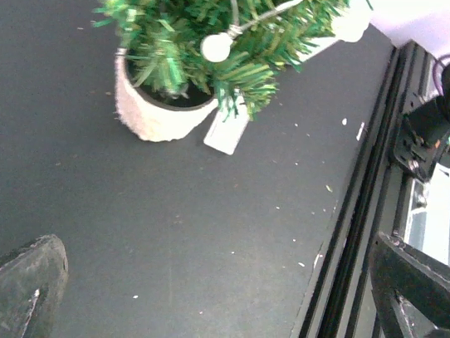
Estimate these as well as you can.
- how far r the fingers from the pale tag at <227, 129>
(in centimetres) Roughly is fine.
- about 30 centimetres
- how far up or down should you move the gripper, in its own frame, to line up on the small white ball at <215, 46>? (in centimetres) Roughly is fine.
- up: 4 centimetres
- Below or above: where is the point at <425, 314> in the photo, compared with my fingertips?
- below
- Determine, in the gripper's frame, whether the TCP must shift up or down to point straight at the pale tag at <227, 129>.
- down
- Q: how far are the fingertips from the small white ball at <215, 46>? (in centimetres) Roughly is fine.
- about 13 centimetres
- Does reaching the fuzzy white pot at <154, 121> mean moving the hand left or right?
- left
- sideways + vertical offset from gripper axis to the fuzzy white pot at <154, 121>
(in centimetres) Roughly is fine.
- left: 6 centimetres, down: 4 centimetres
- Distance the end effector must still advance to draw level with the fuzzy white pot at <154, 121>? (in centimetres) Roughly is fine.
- about 20 centimetres
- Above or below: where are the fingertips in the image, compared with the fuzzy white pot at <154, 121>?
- below
